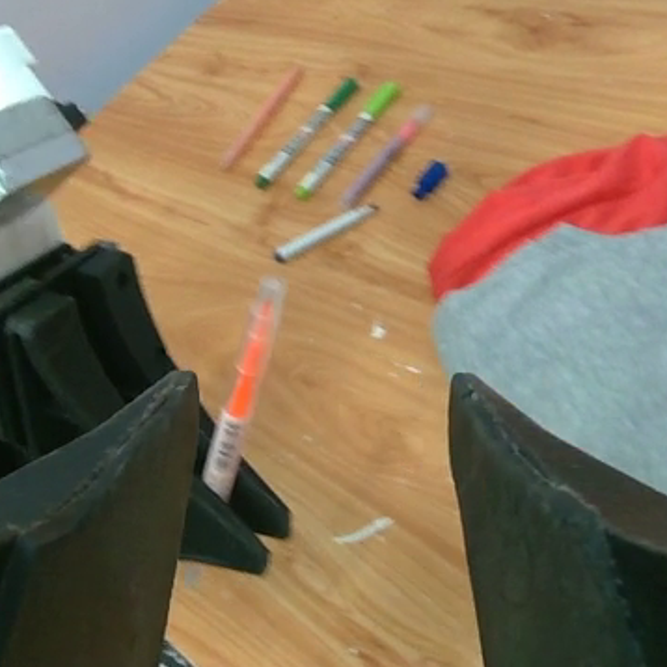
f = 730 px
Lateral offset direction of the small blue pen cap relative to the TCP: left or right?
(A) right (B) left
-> (A)
